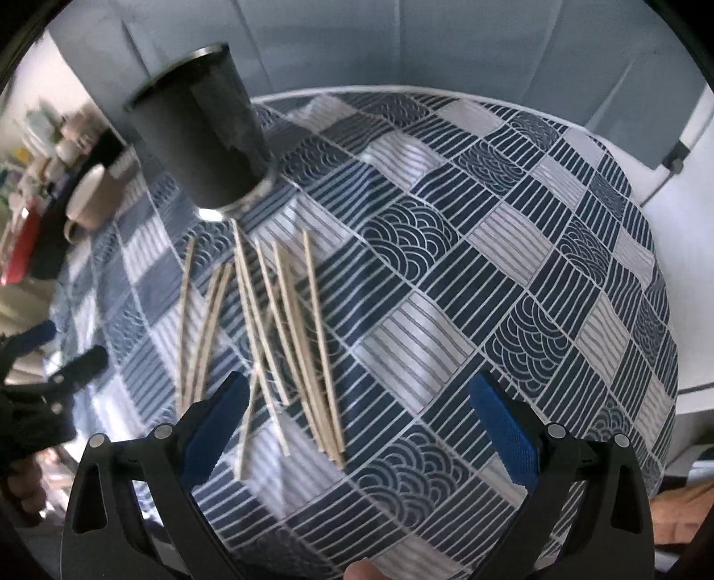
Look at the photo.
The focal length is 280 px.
[request] Estimate how far the spot at 429,163 lies from the spot at 419,383 in the physical scene. I need it in inches. Return JSON.
[reply] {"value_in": 8.9}
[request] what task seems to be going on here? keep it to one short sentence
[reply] it looks like the thin wooden sticks are being picked up, maybe to go in the dark cup.
[request] I wonder if the spot at 131,374 is further away from the camera than the spot at 504,140. Return JSON.
[reply] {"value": false}
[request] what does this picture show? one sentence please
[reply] a gripper with blue pads is over a round table with a navy and white patterned cloth, where a dark cup and a bunch of thin wooden sticks are lying.
[request] What distance is the black cup at 201,130 from the camera at in inches? Return JSON.
[reply] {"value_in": 6.6}
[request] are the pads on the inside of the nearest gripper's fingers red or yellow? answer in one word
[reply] blue
[request] distance camera the spot at 337,188
I need it in inches. Return JSON.
[reply] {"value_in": 10.4}
